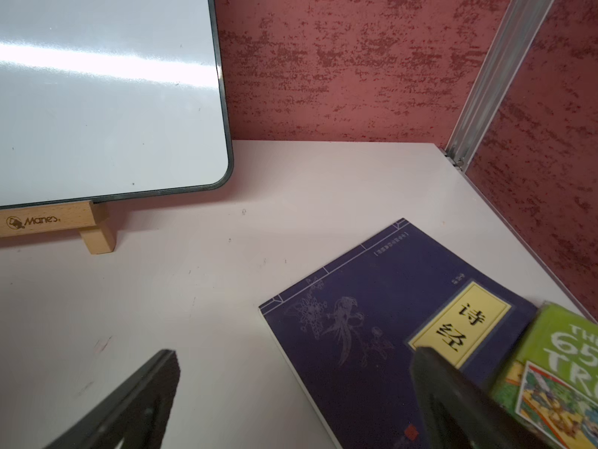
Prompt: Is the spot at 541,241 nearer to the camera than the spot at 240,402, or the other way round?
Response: The spot at 240,402.

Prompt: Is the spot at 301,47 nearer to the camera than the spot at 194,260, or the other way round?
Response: The spot at 194,260.

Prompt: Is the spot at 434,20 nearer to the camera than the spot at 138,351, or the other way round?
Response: The spot at 138,351.

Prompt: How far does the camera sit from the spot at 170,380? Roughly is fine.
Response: 91 mm.

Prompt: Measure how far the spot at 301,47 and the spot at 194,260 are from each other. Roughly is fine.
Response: 308 mm.

